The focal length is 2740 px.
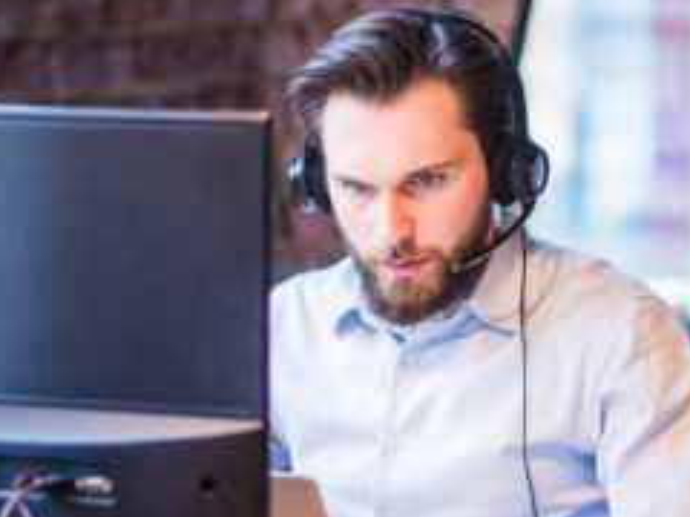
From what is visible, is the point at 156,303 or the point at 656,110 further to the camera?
the point at 656,110

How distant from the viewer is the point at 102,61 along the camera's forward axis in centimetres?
358

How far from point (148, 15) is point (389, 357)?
1020mm

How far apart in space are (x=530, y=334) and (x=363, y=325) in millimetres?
179

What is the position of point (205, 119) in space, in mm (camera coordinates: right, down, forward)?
(-96, -96, 1900)

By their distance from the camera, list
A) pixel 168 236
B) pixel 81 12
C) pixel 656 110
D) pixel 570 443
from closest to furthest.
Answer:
pixel 168 236, pixel 570 443, pixel 81 12, pixel 656 110

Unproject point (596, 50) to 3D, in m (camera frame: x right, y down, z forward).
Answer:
(0.47, -0.39, 5.06)

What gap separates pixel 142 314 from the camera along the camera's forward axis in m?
1.94

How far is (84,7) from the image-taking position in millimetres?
3555

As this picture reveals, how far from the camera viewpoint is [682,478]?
2.59 metres

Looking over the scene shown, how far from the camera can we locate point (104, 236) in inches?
76.8

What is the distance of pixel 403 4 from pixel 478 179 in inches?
53.8

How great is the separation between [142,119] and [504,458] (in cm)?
87

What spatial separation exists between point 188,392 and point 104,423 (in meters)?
0.07

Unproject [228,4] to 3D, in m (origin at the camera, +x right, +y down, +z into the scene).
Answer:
(-0.16, -0.35, 3.78)

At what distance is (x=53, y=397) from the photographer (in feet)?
6.50

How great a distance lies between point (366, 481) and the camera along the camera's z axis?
8.97 feet

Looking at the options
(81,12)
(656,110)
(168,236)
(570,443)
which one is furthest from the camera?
(656,110)

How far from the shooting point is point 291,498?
210 cm

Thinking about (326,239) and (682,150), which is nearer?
(326,239)

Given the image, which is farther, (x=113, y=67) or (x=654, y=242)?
(x=654, y=242)

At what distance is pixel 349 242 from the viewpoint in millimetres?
2767

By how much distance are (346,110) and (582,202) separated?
2.33 metres
